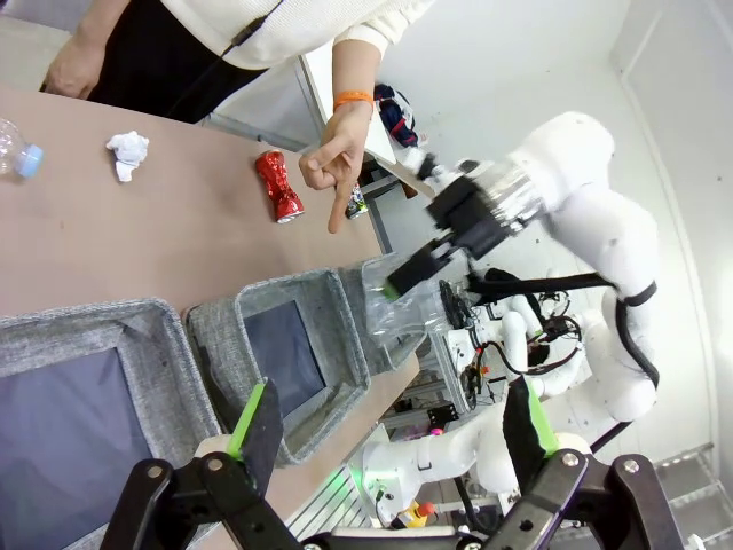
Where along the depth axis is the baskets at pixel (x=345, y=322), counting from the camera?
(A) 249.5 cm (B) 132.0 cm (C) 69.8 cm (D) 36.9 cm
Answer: (C) 69.8 cm
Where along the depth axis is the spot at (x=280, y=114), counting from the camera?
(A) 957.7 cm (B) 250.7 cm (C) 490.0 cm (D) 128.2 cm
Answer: (B) 250.7 cm
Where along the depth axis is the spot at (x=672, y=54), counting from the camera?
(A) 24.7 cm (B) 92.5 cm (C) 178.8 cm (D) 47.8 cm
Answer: (C) 178.8 cm
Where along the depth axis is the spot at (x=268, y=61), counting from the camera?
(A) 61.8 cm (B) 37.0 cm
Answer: (A) 61.8 cm
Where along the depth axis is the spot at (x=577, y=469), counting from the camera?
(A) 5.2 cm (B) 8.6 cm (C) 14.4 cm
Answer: (B) 8.6 cm
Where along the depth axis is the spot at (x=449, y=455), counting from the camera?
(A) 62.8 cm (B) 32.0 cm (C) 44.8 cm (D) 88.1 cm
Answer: (D) 88.1 cm
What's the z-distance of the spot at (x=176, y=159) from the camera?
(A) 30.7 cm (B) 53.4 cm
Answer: (B) 53.4 cm
